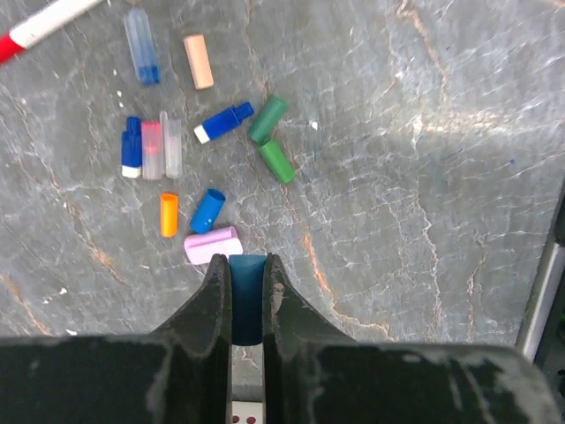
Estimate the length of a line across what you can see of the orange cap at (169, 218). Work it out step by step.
Real size: about 3.2 cm
Opposite edges: (169, 193), (169, 236)
Apparent size = 236 - 193 = 43 px
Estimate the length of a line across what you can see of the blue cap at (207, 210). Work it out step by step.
Real size: about 3.4 cm
Opposite edges: (197, 232), (217, 191)
Apparent size = sqrt((217 - 197)^2 + (232 - 191)^2) = 46 px
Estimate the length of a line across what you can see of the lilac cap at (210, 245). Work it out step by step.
Real size: about 4.0 cm
Opposite edges: (186, 252), (237, 239)
Apparent size = sqrt((237 - 186)^2 + (252 - 239)^2) = 53 px
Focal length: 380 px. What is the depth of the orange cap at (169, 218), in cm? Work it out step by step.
Distance from the camera = focal length * real size / apparent size = 380 * 3.2 / 43 = 28.3 cm
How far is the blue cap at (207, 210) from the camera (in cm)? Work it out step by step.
Distance from the camera = focal length * real size / apparent size = 380 * 3.4 / 46 = 28.1 cm
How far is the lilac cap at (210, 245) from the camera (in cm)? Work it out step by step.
Distance from the camera = focal length * real size / apparent size = 380 * 4.0 / 53 = 28.7 cm
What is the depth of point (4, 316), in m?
0.355
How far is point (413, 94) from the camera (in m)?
0.234
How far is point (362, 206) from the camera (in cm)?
26.7
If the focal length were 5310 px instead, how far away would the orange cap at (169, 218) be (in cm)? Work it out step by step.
Distance from the camera = focal length * real size / apparent size = 5310 * 3.2 / 43 = 395.2 cm
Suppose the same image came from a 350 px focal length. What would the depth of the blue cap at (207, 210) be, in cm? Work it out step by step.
Distance from the camera = focal length * real size / apparent size = 350 * 3.4 / 46 = 25.9 cm
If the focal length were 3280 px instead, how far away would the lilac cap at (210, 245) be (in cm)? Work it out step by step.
Distance from the camera = focal length * real size / apparent size = 3280 * 4.0 / 53 = 247.5 cm
